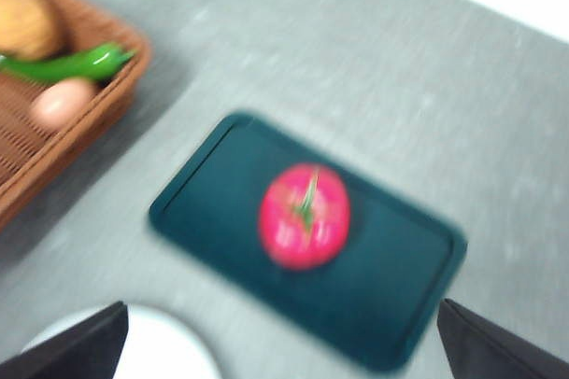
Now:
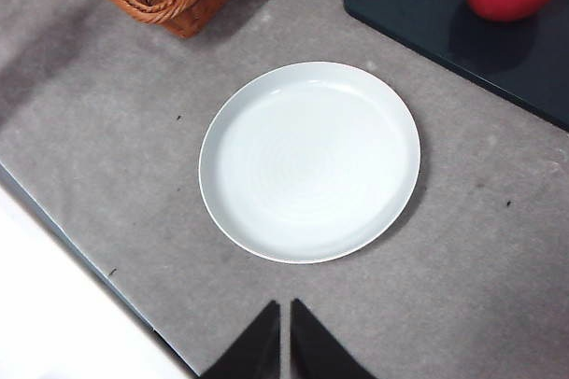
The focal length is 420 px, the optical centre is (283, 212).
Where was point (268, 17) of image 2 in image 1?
[67, 233]
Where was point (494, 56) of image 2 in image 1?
[297, 290]
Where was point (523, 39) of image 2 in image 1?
[322, 270]
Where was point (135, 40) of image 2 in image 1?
out of view
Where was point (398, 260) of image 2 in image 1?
out of view
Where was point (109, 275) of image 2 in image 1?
out of view
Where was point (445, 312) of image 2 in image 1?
out of view
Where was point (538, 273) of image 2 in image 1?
out of view
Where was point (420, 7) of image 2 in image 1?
[228, 229]
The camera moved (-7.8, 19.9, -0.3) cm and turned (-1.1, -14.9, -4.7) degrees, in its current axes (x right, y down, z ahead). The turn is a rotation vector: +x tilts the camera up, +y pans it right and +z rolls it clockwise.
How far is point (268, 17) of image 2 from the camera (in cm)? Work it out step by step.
In image 1: (67, 233)
Lens distortion: small
Without the rotation = (67, 233) rotated by (1.1, 14.9, 4.7) degrees = (191, 211)
Shift in y = 211 - 17 = 194 px
Pixels from centre = 211 - 212 = -1 px
Depth = (focal length × move down - pixels from centre × move ahead) / shift = (420 × 19.9 - (-1) × (-0.3)) / 194 = (8358 - 0.3) / 194 = 8357.7 / 194 = 43.1 cm
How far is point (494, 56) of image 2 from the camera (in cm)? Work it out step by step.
In image 1: (297, 290)
Lens distortion: small
Without the rotation = (297, 290) rotated by (1.1, 14.9, 4.7) degrees = (403, 290)
Shift in y = 290 - 56 = 234 px
Pixels from centre = 290 - 212 = 78 px
Depth = (focal length × move down - pixels from centre × move ahead) / shift = (420 × 19.9 - 78 × (-0.3)) / 234 = (8358 - (-23.4)) / 234 = 8381.4 / 234 = 35.8 cm
